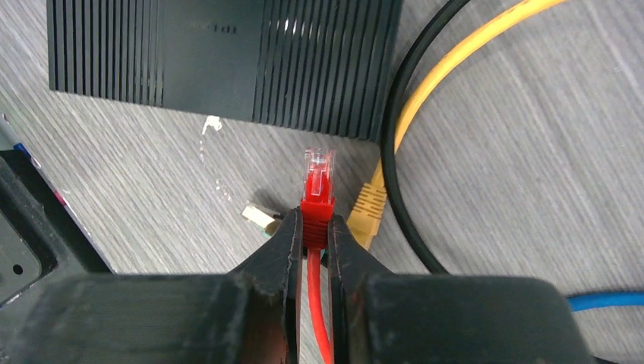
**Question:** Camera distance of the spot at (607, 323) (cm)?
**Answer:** 15.4cm.

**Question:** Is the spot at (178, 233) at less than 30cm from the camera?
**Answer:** Yes.

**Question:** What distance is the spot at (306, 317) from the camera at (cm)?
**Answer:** 17.3cm.

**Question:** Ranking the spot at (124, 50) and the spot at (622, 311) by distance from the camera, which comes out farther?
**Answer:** The spot at (622, 311).

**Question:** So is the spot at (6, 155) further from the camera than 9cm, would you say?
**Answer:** Yes.

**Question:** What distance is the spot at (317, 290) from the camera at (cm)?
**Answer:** 13.8cm.

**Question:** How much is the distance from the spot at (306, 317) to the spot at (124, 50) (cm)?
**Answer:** 14.9cm.

